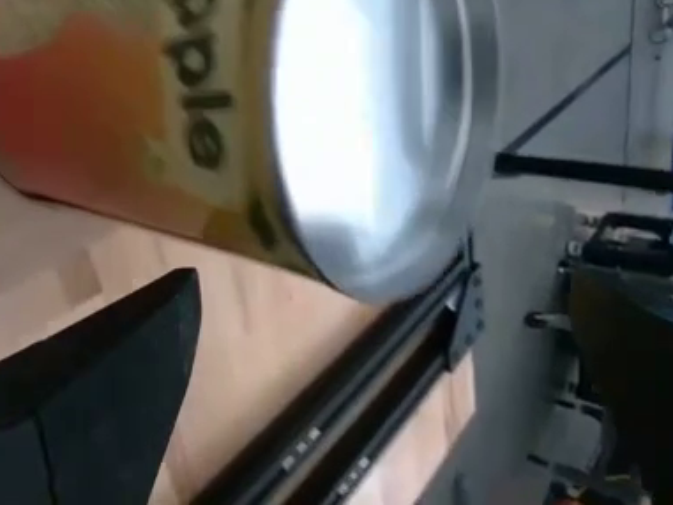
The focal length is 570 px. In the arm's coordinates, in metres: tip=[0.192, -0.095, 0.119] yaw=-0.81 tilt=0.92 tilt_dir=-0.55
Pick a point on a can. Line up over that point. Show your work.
Can: at (225, 71)
Where the gripper would land: (395, 289)
Gap right in the picture ≈ -0.035 m
Gap up in the picture ≈ 0.039 m
Picture right, in the arm's axes = (cos(yaw), sin(yaw)) = (cos(-0.81), sin(-0.81)) = (0.689, -0.724)
Picture up, in the arm's axes = (-sin(yaw), cos(yaw)) = (0.724, 0.689)
Move = gap right × picture right + gap up × picture up = -0.035 × (0.689, -0.724) + 0.039 × (0.724, 0.689) = (0.004, 0.052) m
New position = tip + move = (0.192, -0.095) + (0.004, 0.052) = (0.196, -0.043) m
Length of the move = √(0.004² + 0.052²) = 0.052 m
Already lined up (within 0.02 m)? 0.052 ≥ 0.02, so no
